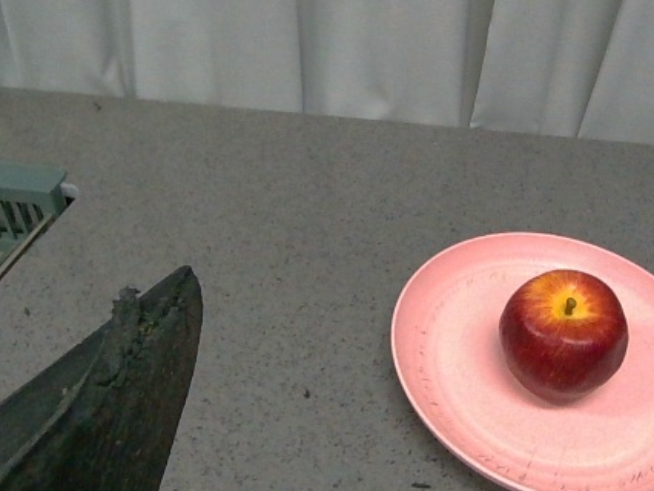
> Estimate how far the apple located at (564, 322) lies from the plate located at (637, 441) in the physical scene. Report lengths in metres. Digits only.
0.094
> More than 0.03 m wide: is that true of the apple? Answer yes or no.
yes
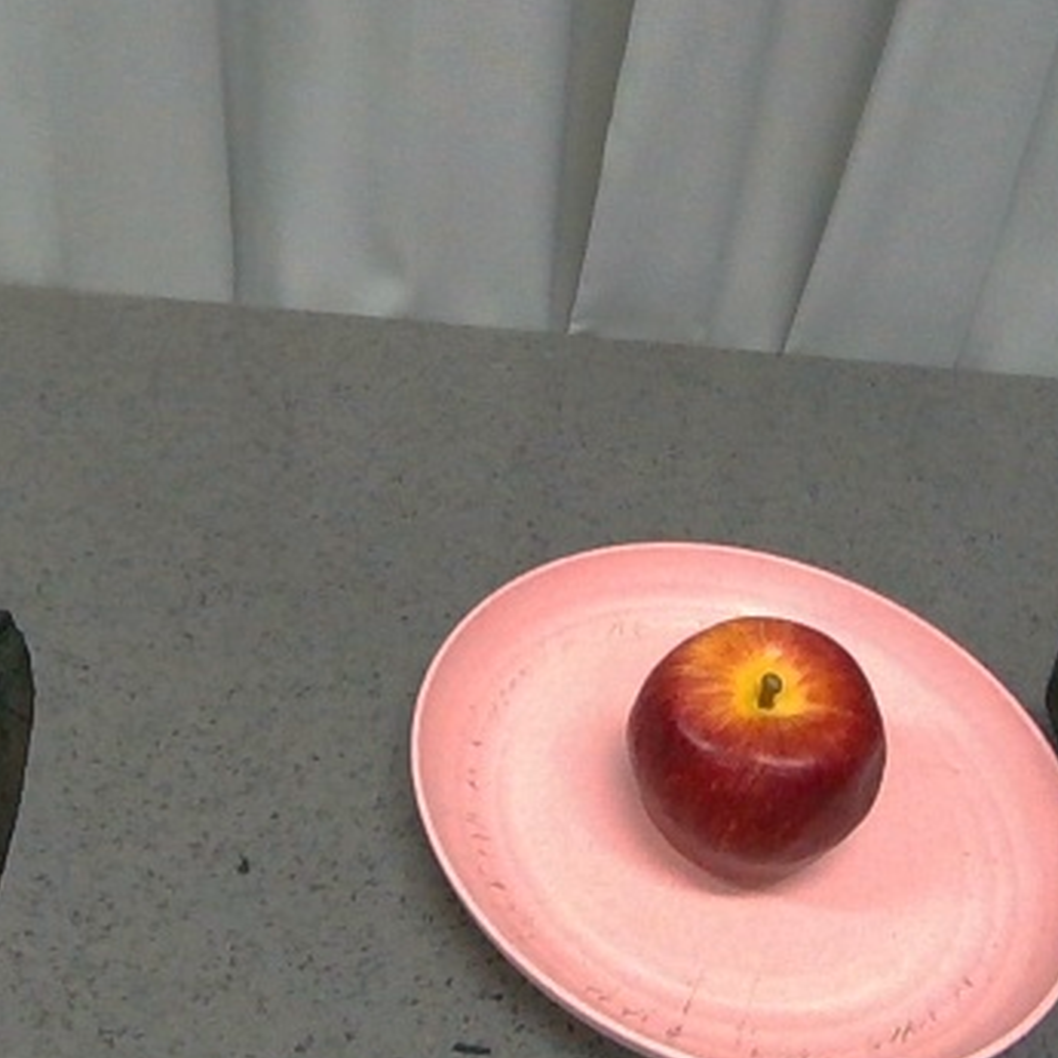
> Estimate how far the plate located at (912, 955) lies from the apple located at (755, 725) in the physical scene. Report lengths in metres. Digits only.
0.095
